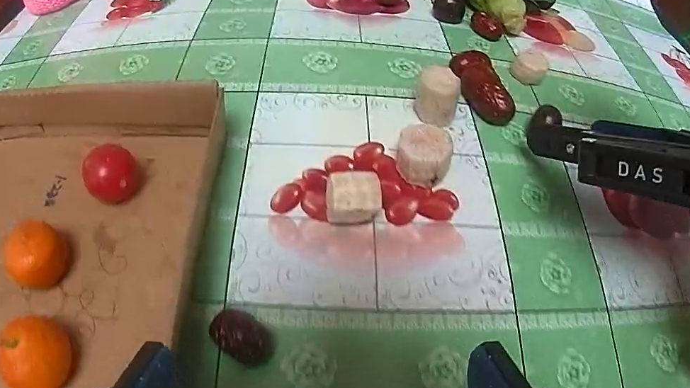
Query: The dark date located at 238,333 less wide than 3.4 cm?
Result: Yes
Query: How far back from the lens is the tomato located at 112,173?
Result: I'd say 19.3 cm.
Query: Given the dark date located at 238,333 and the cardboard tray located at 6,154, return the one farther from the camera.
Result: The cardboard tray sits farther back.
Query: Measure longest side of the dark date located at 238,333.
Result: Estimated 2.7 cm.
